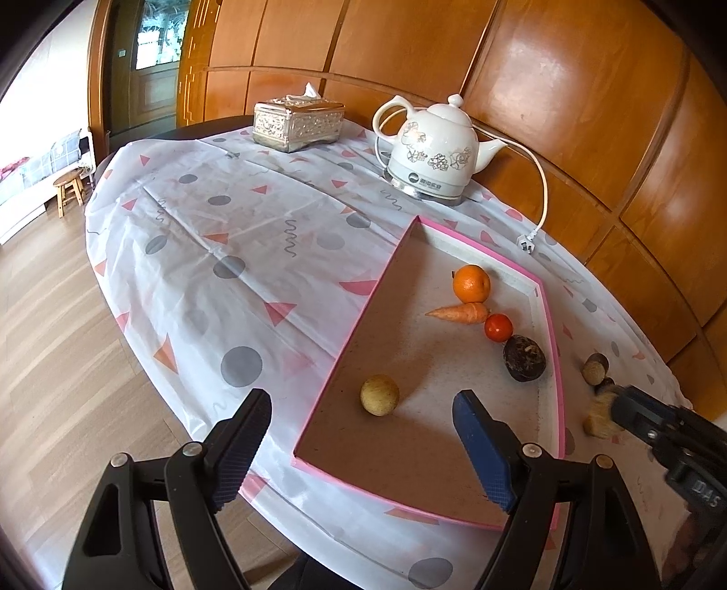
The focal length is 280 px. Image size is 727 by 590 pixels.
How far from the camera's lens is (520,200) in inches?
18.28

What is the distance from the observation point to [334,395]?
17.9 centimetres

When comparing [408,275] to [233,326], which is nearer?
[233,326]

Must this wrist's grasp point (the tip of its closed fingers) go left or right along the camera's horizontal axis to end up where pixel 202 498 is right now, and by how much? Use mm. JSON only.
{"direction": "left", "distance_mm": 39}

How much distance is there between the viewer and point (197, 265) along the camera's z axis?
0.736ft

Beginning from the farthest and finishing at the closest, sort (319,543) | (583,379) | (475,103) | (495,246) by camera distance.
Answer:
(475,103) > (495,246) > (583,379) > (319,543)

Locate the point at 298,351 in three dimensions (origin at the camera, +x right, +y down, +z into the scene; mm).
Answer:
(-45, 25, 197)

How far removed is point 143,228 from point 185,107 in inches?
92.39

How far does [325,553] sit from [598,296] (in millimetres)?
597

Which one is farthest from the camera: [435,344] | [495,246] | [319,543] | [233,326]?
[495,246]

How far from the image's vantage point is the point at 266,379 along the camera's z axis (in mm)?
178

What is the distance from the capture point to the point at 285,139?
438mm

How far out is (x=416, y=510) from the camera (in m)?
0.118

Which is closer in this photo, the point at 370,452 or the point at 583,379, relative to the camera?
the point at 370,452

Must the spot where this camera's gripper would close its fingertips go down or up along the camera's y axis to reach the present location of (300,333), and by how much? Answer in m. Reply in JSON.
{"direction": "up", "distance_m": 0.022}

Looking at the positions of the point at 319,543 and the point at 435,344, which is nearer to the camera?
the point at 319,543

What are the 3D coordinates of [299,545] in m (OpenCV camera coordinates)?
(-0.041, 0.153, 0.136)

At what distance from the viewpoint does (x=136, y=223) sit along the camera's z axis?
0.243 meters

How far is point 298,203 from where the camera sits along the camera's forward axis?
334mm

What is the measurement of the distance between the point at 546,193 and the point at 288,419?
47.7 centimetres

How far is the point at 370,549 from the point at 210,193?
0.422 meters

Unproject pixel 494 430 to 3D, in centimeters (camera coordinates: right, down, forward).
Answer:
(4.5, 3.9, 8.1)

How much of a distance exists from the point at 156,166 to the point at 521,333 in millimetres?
609

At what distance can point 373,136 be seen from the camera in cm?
56.6

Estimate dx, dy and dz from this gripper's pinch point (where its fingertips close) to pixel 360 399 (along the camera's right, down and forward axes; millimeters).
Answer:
(-1, 21, 52)

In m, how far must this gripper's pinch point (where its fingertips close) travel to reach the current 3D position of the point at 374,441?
0.058
